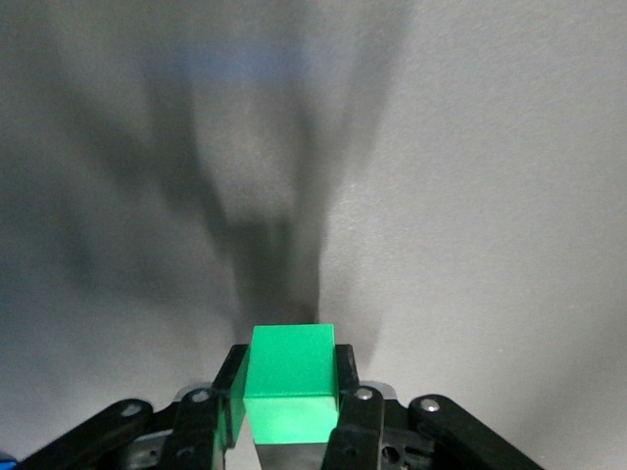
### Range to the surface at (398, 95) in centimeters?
13.7

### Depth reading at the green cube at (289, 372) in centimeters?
14.1

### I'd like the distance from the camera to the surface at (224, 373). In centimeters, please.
13.6

